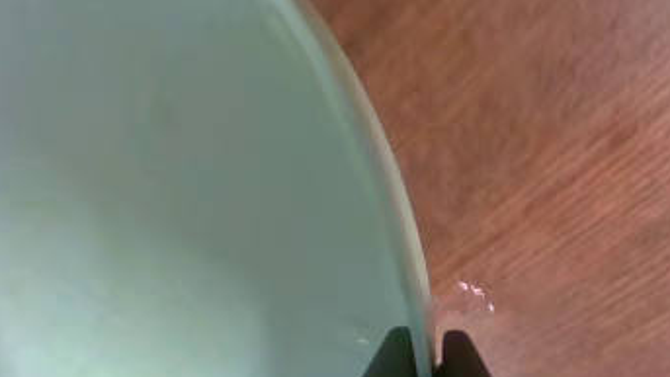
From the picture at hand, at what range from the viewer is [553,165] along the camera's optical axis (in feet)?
0.462

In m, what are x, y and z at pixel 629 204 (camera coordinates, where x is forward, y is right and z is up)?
(0.142, 0.069, -0.004)

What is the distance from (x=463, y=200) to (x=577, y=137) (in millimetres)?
31

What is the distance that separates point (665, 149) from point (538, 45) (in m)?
0.038

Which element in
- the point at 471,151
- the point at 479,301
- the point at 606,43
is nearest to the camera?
the point at 606,43

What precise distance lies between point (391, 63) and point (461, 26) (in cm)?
1.7

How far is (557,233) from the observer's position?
0.496 ft

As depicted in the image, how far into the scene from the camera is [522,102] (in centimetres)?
13.4

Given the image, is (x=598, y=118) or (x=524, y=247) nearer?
(x=598, y=118)

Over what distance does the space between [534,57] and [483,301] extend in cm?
7.1

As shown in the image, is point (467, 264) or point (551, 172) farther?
point (467, 264)

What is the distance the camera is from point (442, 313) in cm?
17.4

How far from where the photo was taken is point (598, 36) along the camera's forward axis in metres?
0.122

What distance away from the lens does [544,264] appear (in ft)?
0.517

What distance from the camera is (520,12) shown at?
0.123 meters

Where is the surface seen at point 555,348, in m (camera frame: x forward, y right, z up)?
(0.173, 0.061, -0.044)

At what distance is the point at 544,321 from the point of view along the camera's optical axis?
16.8 centimetres

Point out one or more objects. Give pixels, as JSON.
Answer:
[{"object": "mint plate", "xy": [63, 170]}]
